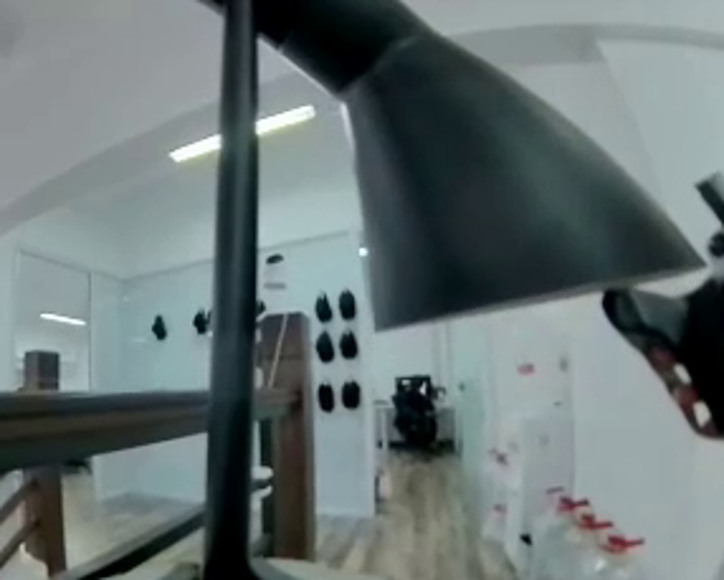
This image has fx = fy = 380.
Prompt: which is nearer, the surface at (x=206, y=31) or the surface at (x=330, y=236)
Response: surface at (x=206, y=31)

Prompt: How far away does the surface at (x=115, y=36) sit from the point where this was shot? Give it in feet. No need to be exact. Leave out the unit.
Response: 6

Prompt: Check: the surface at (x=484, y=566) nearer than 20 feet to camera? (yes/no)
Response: yes

